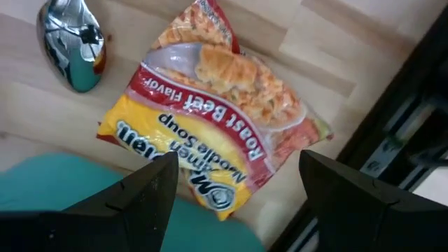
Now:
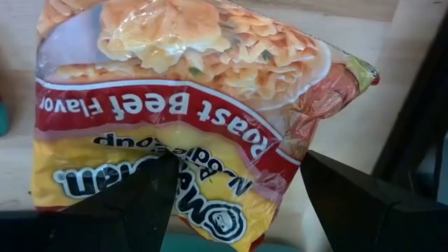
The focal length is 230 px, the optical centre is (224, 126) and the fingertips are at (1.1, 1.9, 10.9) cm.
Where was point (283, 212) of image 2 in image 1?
[250, 201]
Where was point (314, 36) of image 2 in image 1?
[300, 99]
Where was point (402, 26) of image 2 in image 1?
[353, 102]
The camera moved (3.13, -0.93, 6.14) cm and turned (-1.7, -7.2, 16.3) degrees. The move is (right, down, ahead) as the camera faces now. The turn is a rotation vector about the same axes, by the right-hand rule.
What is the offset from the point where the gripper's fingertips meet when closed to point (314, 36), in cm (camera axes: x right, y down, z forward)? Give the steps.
Same point in image 1: (300, 99)
Lens distortion: small, but there's too little parallax to triangulate reliably
Estimated depth ≈ 11.0 cm
Right of the camera = (x - centre x) · depth / focal length = (314 - 224) · 11.0 / 230 = 4.3 cm
Down from the camera = (y - centre y) · depth / focal length = (36 - 126) · 11.0 / 230 = -4.3 cm
Offset = (right, down, depth) - fingertips = (4.3, -4.3, 11.0) - (1.1, 1.9, 10.9) = (3.2, -6.2, 0.1) cm
Would closing now pinch that exact spot? no
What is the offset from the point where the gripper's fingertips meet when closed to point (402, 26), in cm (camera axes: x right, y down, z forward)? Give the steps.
Same point in image 1: (353, 102)
Lens distortion: small
Corrected for the turn = (353, 102) rotated by (1.7, 7.2, -16.3) degrees = (380, 50)
Shift in y = 50 - 26 = 24 px
Pixels from centre = 50 - 126 = -76 px
Depth = (focal length · move down - pixels from centre · move ahead) / shift = (230 · (-0.93) - (-76) · 6.14) / 24 = (-213.9 - (-466.64)) / 24 = 252.74 / 24 = 10.5 cm
Right of the camera ≈ 8.3 cm
Down from the camera ≈ -4.6 cm
Offset = (right, down, depth) - fingertips = (8.3, -4.6, 10.5) - (1.1, 1.9, 10.9) = (7.2, -6.5, -0.4) cm
Would closing now pinch that exact spot? no
